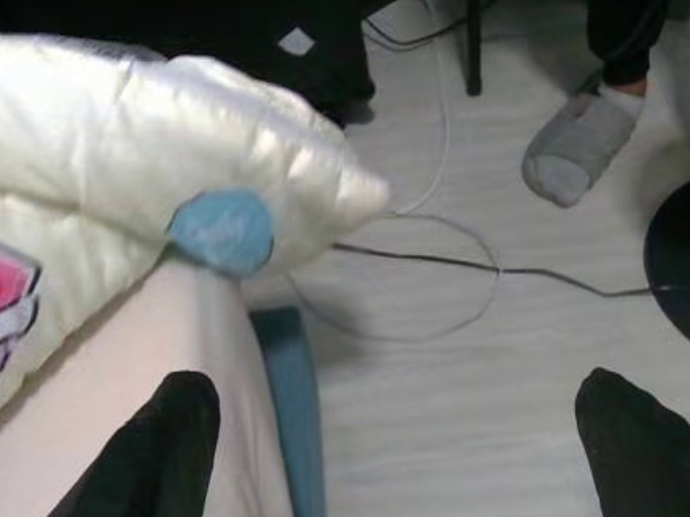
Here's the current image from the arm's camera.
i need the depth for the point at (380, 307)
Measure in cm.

Roughly 87.2 centimeters

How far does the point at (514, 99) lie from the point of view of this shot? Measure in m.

Roughly 1.053 meters

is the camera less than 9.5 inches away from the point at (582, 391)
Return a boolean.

True

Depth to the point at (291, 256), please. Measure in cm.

Roughly 45.0 centimeters

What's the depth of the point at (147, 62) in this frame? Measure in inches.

Roughly 14.1 inches

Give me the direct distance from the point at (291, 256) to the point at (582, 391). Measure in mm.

Roughly 354 millimeters

